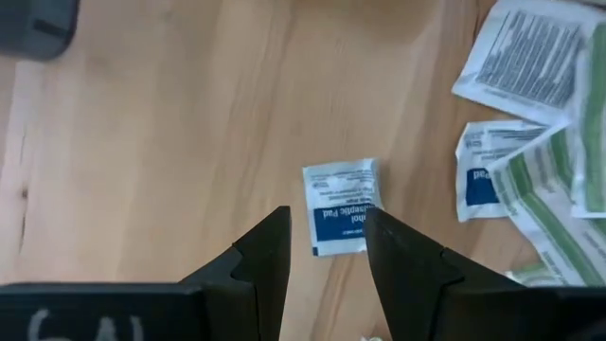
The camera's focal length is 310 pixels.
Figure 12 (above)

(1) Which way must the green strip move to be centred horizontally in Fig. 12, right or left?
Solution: left
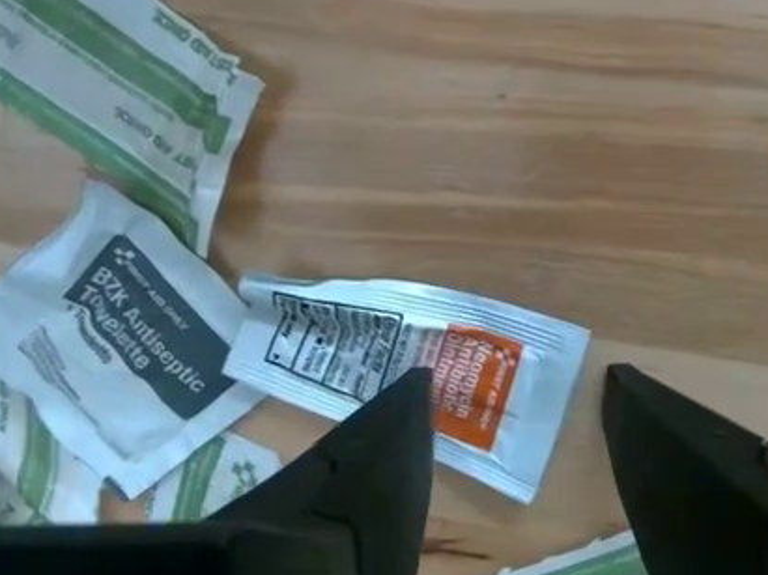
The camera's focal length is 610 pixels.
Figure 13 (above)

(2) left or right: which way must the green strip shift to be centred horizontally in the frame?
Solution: right
